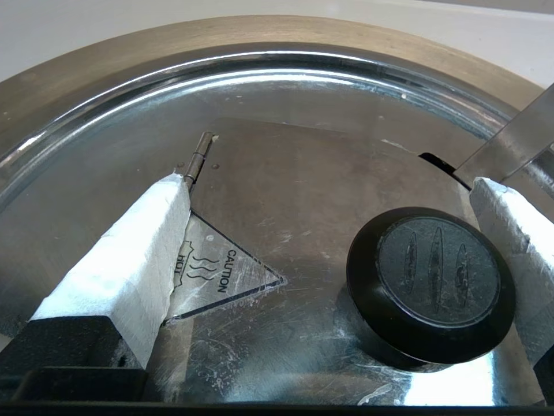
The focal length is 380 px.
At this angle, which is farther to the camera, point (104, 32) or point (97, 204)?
point (104, 32)

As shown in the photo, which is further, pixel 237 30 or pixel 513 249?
pixel 237 30

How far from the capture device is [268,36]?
7.10 inches

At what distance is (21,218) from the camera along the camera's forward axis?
13.2cm

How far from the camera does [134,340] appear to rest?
0.310 ft

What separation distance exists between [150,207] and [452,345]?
0.302ft

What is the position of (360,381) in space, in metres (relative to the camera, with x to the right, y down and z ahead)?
(0.024, 0.049, 0.105)

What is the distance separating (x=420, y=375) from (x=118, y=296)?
0.084 meters

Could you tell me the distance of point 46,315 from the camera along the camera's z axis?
0.083m

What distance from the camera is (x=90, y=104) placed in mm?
150

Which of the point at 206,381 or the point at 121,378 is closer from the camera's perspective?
the point at 121,378

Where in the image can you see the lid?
(304, 162)

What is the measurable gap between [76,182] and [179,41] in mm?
80

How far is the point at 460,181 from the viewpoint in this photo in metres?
0.146

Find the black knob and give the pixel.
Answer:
[431, 283]

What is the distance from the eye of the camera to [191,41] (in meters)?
0.176

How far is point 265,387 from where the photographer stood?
0.105m

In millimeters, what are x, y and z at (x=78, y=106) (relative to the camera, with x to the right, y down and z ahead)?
(-76, -39, 149)

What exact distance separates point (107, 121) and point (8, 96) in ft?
0.125
